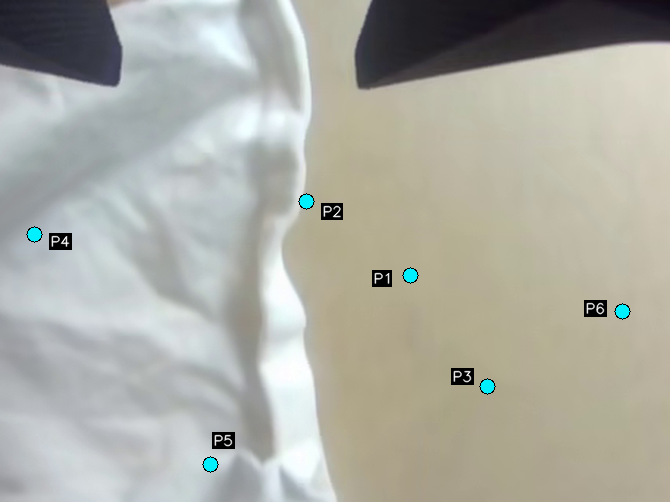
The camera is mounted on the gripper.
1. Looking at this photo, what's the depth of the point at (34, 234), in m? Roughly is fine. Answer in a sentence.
The range from the camera to the point at (34, 234) is 0.15 m.
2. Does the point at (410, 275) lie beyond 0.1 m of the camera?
yes
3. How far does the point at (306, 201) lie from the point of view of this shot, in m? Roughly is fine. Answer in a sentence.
Looking through the camera, the point at (306, 201) is about 0.17 m away.
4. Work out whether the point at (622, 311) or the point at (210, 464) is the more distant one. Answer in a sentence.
Between the point at (622, 311) and the point at (210, 464), the object deeper in the scene is the point at (622, 311).
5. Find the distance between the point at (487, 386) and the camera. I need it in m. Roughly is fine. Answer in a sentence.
The point at (487, 386) appears at a camera distance of 0.19 m.
